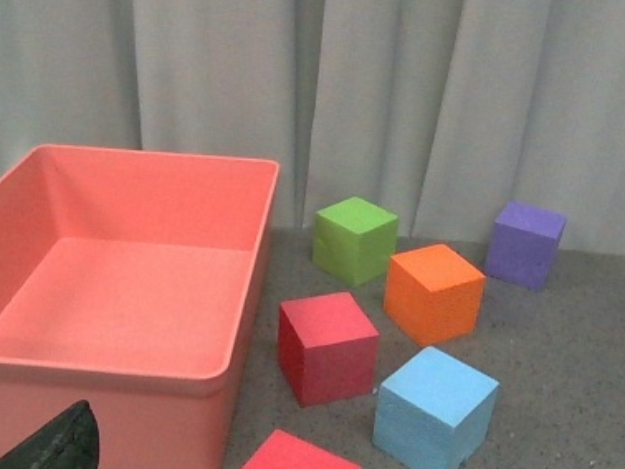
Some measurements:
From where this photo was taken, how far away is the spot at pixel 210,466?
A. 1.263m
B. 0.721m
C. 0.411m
C
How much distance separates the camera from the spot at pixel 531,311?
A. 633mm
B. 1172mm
A
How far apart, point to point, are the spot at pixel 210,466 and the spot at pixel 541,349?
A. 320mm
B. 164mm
A
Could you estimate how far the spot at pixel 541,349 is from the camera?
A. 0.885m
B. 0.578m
B
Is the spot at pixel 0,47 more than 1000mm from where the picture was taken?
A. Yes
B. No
B
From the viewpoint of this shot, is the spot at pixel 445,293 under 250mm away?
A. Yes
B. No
B
